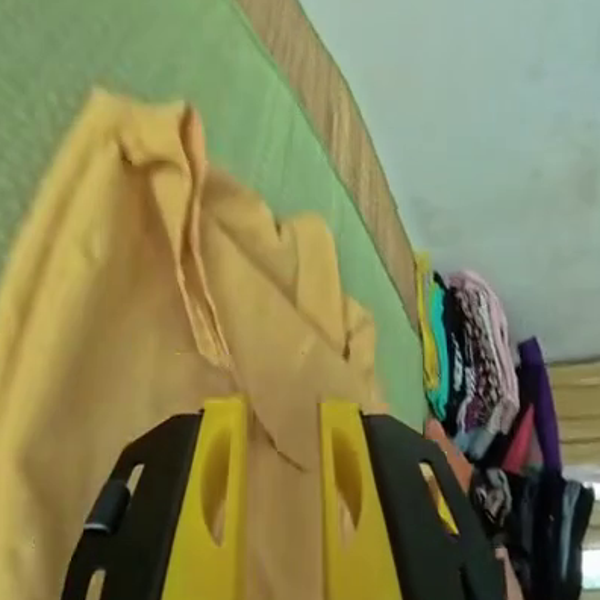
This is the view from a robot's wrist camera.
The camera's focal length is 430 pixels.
* **camera depth of pixel column 184, row 296 (m):** 0.22
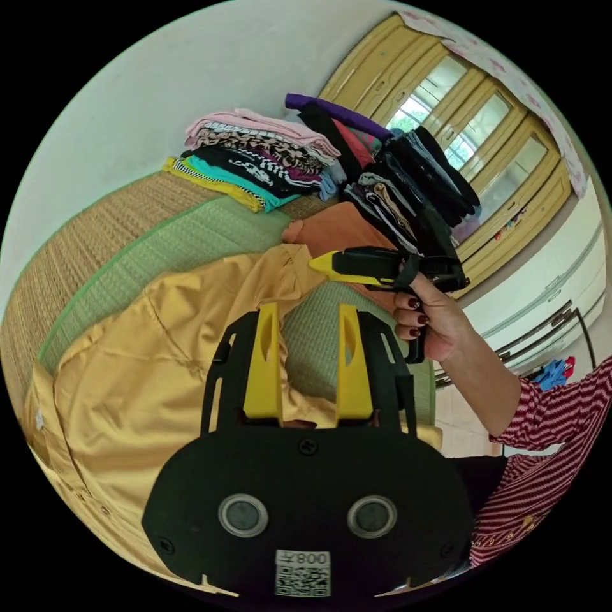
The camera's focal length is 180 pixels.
* **camera depth of pixel column 238, row 283 (m):** 0.25
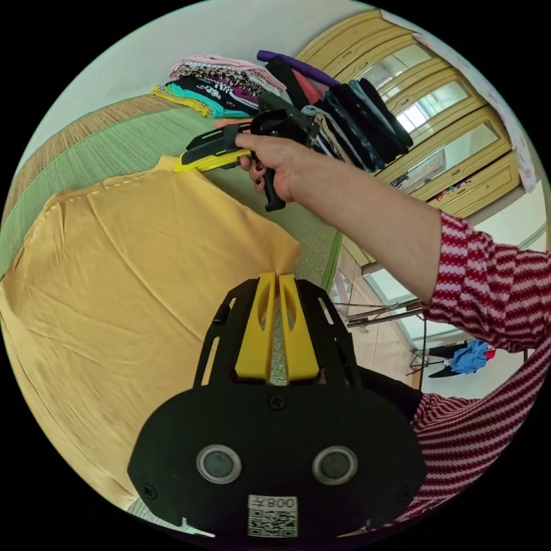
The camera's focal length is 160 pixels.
* **camera depth of pixel column 144, row 274 (m):** 0.15
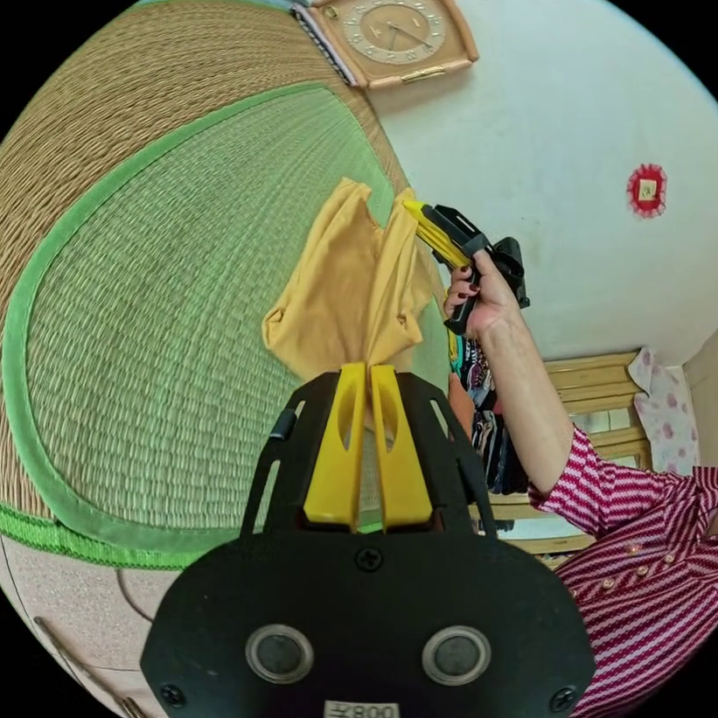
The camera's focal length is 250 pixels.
* **camera depth of pixel column 502, row 461 (m):** 1.01
